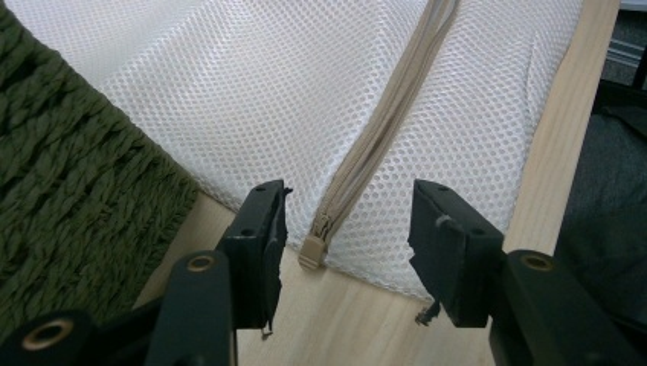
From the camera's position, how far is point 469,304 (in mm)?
77

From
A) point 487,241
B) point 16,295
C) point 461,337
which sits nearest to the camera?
point 487,241

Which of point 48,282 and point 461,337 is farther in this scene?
point 461,337

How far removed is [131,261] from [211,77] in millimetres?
123

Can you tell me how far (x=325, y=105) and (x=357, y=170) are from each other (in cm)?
4.6

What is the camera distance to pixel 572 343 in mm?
50

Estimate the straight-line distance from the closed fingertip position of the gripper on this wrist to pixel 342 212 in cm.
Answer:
5.9

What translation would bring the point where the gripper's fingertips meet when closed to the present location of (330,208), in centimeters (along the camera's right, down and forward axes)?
(-0.6, 0.6, 6.0)

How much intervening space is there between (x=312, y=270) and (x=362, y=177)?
0.184 ft

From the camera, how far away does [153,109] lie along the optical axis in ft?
0.662

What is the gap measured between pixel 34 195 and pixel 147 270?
0.072 m

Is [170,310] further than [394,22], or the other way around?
[394,22]

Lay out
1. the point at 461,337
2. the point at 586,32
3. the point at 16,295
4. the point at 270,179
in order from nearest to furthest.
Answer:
1. the point at 16,295
2. the point at 461,337
3. the point at 270,179
4. the point at 586,32

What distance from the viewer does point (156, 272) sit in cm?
16.4

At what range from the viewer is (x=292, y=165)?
18.5 cm

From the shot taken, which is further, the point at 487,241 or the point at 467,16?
the point at 467,16

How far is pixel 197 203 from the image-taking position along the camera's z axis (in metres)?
0.179

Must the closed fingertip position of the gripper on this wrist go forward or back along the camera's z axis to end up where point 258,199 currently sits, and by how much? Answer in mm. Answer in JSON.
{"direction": "back", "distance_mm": 20}

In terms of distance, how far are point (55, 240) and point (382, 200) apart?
0.449ft

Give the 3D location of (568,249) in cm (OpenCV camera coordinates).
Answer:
(18.0, 4.8, 24.1)

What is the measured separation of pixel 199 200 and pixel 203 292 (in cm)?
12.8

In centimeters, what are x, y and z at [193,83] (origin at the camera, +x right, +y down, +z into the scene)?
(-8.3, -6.4, 20.9)

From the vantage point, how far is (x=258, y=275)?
2.92 inches

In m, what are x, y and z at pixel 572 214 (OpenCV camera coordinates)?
(0.189, 0.023, 0.249)

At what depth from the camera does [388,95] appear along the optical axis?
200mm

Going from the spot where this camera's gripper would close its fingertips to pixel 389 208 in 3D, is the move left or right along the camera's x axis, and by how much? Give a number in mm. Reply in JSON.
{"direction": "right", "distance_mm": 25}

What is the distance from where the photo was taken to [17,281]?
9.9 cm
